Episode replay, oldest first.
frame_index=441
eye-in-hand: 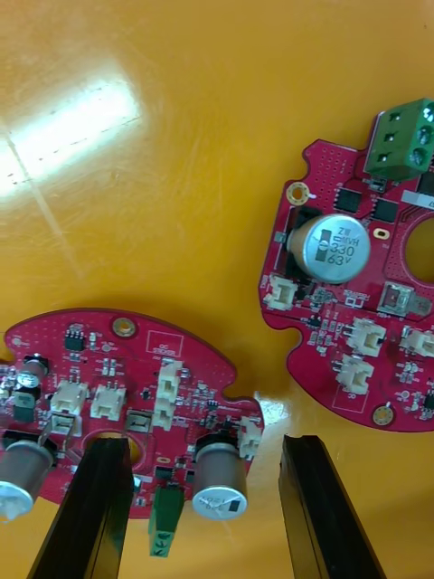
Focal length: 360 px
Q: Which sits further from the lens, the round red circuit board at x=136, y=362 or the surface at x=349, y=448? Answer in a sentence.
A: For the surface at x=349, y=448 versus the round red circuit board at x=136, y=362, the deeper object is the surface at x=349, y=448.
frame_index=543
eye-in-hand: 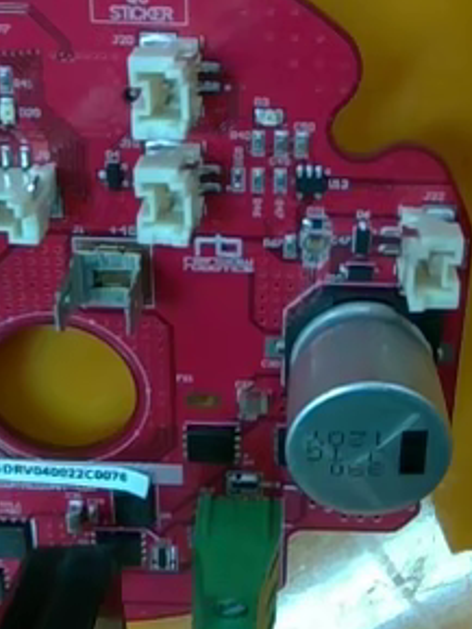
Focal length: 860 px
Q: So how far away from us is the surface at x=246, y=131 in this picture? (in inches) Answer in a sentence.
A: The picture puts the surface at x=246, y=131 at a depth of 3.3 inches.
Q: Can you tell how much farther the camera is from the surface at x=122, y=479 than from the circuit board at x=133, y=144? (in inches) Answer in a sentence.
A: Depth-wise, the surface at x=122, y=479 exceeds the circuit board at x=133, y=144 by 0.9 inches.
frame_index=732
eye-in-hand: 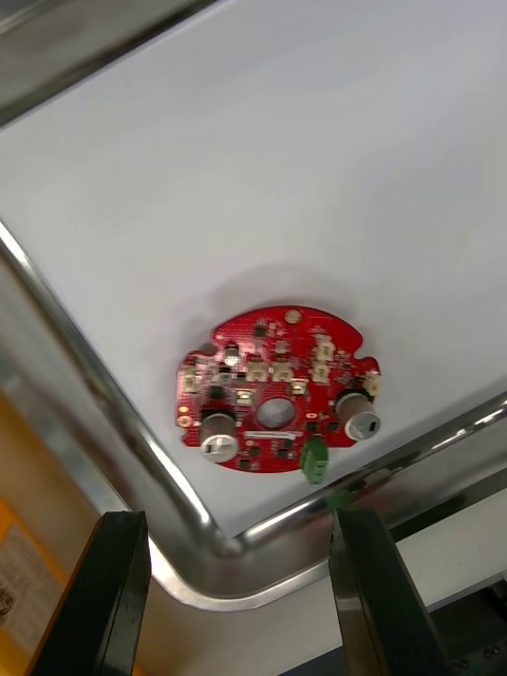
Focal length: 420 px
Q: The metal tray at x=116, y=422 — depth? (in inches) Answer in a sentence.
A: The scene depth at the metal tray at x=116, y=422 is 7.2 inches.
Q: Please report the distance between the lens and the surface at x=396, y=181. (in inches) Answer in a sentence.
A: The camera sees the surface at x=396, y=181 at a depth of 6.8 inches.
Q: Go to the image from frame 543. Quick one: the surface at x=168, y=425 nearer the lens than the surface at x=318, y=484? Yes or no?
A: no
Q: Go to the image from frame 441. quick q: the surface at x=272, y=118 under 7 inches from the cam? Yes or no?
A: yes
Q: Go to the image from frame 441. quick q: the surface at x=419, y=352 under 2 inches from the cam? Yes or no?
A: no
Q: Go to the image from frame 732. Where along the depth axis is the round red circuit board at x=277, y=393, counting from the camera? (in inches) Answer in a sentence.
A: The camera's distance to the round red circuit board at x=277, y=393 comes out to 7.3 inches.
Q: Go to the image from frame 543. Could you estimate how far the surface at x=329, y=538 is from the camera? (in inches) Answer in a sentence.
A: The surface at x=329, y=538 has a depth from the camera of 4.6 inches.
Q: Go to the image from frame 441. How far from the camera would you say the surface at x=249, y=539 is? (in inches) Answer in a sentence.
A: Relative to the camera, the surface at x=249, y=539 sits at a depth of 5.4 inches.
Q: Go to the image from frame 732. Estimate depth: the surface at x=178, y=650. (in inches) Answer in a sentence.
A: The surface at x=178, y=650 has a depth from the camera of 9.6 inches.
